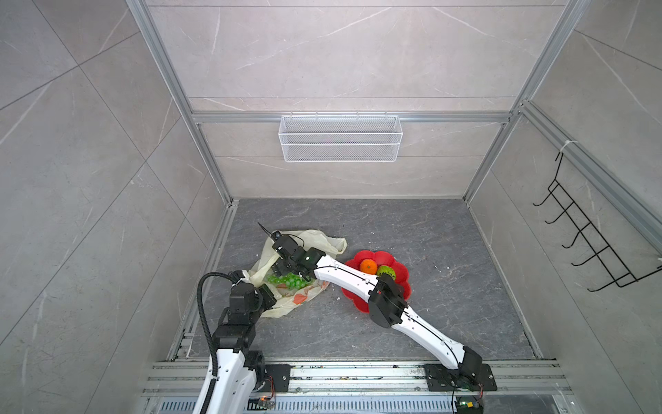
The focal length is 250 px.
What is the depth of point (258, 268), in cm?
82.7
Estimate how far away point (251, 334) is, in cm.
59.8
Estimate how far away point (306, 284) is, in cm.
91.6
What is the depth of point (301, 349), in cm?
80.6
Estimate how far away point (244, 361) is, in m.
0.570
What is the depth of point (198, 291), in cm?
58.4
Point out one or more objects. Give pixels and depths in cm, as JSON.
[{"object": "aluminium frame rail", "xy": [232, 204], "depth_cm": 124.3}]
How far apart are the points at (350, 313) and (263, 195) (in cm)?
71.9
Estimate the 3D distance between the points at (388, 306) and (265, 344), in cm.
44.4
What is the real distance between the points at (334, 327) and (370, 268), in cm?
24.3
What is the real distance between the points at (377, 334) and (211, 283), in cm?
64.0
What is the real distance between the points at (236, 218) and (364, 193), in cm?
62.0
